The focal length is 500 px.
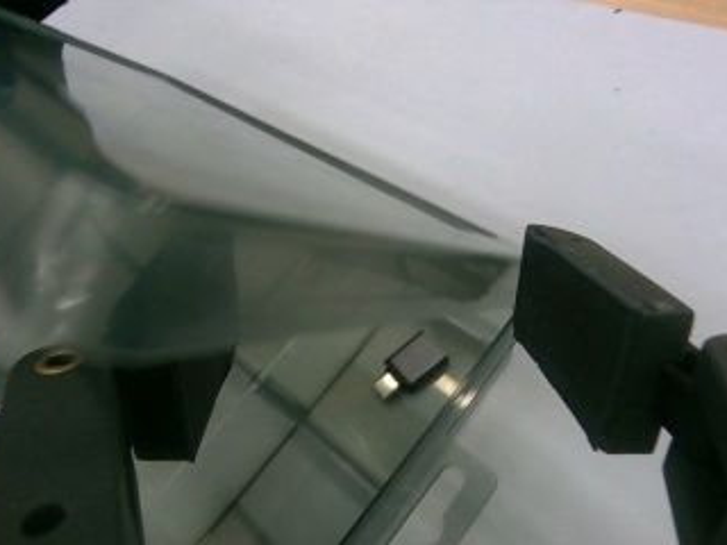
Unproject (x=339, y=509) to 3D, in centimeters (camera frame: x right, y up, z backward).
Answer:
(-0.8, -7.8, -16.2)

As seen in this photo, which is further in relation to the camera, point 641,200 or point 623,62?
point 623,62

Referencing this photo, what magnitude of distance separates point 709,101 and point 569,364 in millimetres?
183

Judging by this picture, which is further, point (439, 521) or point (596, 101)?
point (596, 101)

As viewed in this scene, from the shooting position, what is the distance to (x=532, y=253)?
10.0 cm

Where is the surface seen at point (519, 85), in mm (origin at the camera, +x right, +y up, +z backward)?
(74, 90, -239)

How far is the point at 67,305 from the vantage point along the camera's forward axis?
7.61 inches

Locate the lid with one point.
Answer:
(203, 228)

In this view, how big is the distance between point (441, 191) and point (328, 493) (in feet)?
0.426

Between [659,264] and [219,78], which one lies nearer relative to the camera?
[659,264]

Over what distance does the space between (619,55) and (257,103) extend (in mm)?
184

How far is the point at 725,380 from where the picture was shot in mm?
65

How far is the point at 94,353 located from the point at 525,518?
0.134 m

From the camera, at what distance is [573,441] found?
0.158 m

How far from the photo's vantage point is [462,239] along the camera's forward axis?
200 millimetres

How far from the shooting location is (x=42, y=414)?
0.059 metres

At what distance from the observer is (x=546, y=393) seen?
0.549 feet

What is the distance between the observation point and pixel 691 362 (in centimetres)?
7.5
